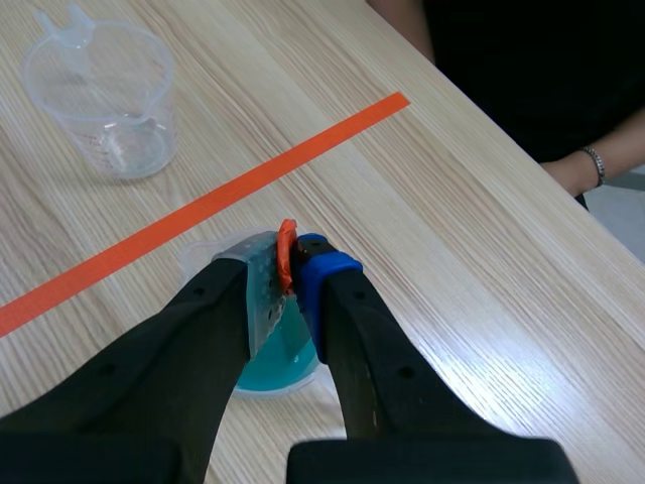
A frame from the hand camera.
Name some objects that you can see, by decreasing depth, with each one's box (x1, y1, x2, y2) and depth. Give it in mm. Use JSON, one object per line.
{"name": "silver beaded bracelet", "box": [579, 146, 606, 188], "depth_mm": 542}
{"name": "clear plastic cup", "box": [23, 4, 175, 178], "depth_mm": 332}
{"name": "orange tape strip", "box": [0, 93, 409, 337], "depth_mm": 281}

